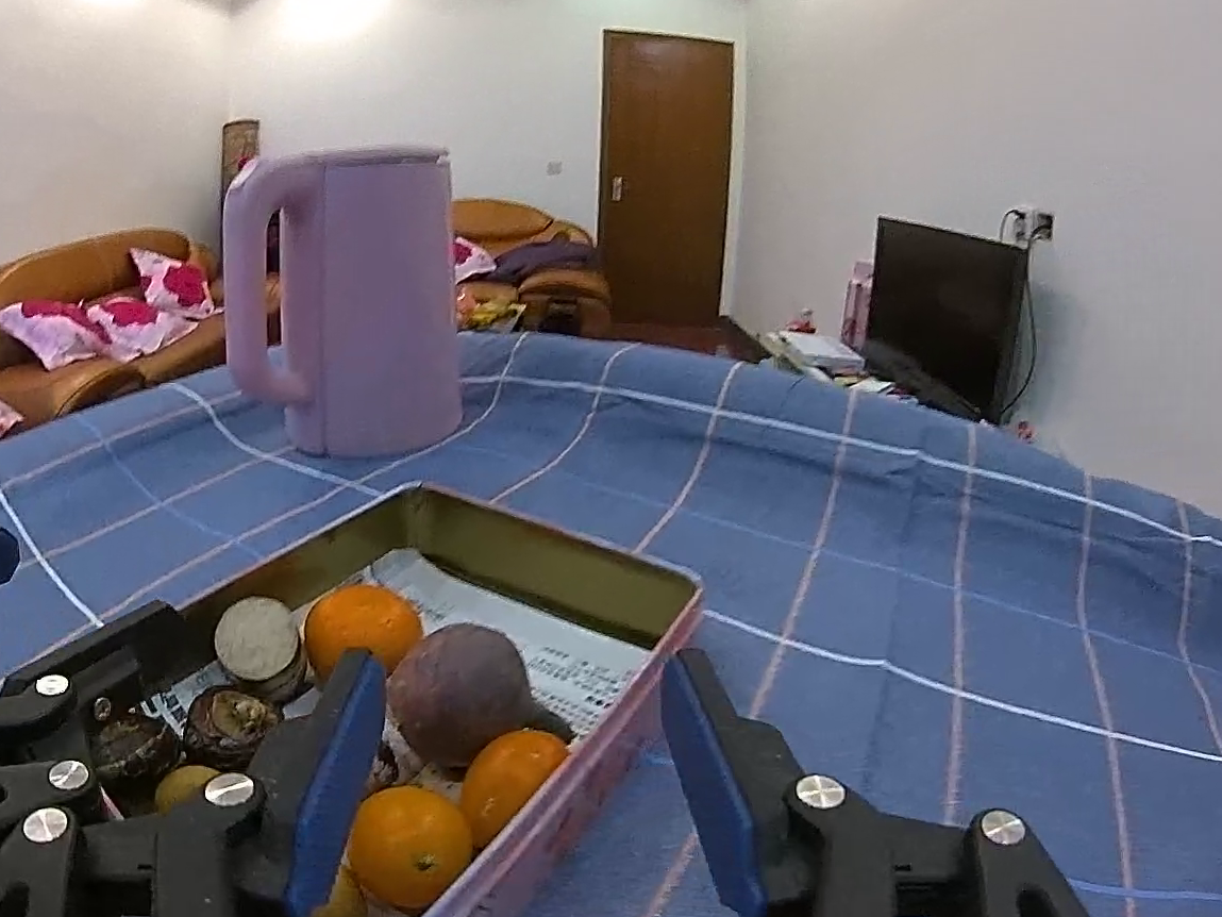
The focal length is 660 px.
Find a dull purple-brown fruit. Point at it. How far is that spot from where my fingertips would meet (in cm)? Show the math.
Where the fingertips would meet: at (524, 673), depth ≈ 12.9 cm
Dull purple-brown fruit: at (461, 684), depth ≈ 19.2 cm
Ahead = object depth - fingertip depth = 19.2 - 12.9 = 6.3 cm
Right of the fingertips ≈ -1.9 cm
Down from the fingertips ≈ 2.2 cm
Distance = sqrt(ahead^2 + right^2 + down^2) = sqrt(6.3^2 + (-1.9)^2 + 2.2^2) = 6.9 cm
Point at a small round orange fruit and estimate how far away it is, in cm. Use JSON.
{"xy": [407, 848], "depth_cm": 15.1}
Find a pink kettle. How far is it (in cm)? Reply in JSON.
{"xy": [366, 382], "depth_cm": 43.5}
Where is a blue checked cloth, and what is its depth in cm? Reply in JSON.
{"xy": [964, 622], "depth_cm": 27.6}
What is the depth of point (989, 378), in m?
1.273
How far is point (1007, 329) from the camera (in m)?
1.188
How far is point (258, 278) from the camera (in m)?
0.359
